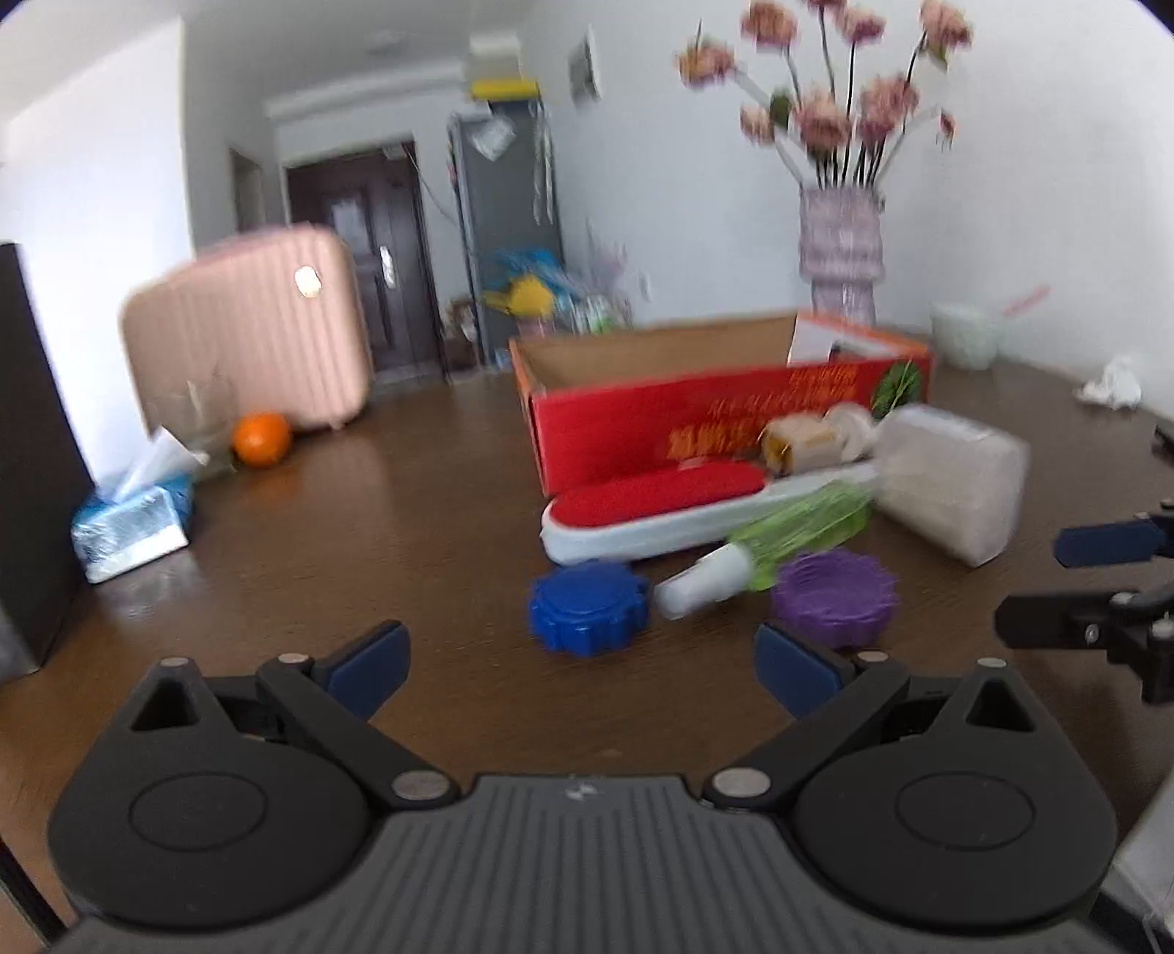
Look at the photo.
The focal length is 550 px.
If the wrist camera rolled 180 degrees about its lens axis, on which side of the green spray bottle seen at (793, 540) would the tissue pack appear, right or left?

Right.

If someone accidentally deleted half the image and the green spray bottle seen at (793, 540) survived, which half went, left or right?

Left.

